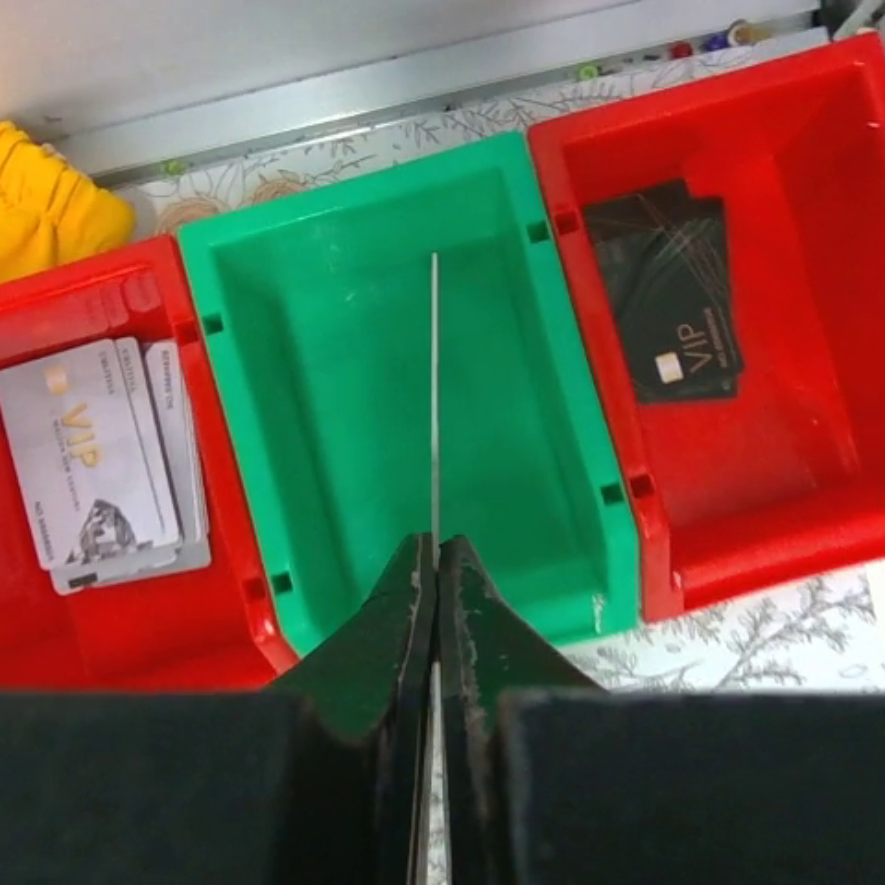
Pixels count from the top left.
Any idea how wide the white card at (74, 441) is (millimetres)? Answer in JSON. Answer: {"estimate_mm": 52}
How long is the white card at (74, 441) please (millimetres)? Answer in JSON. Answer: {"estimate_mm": 86}
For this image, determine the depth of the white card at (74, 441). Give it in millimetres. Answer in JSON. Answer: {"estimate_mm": 328}
